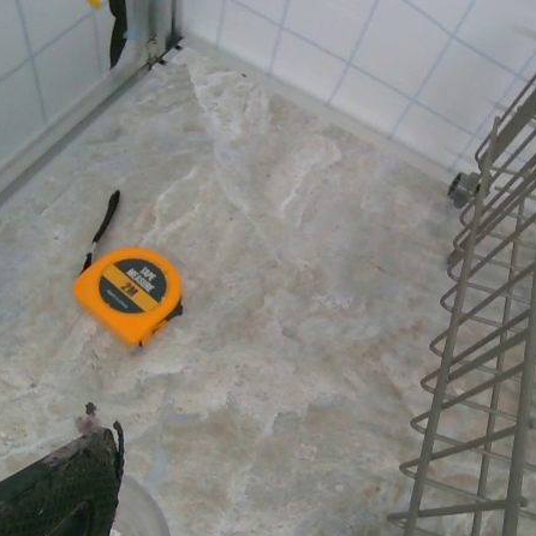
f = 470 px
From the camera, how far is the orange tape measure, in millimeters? 301 mm.
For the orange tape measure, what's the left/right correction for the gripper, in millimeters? Left by 137 mm.
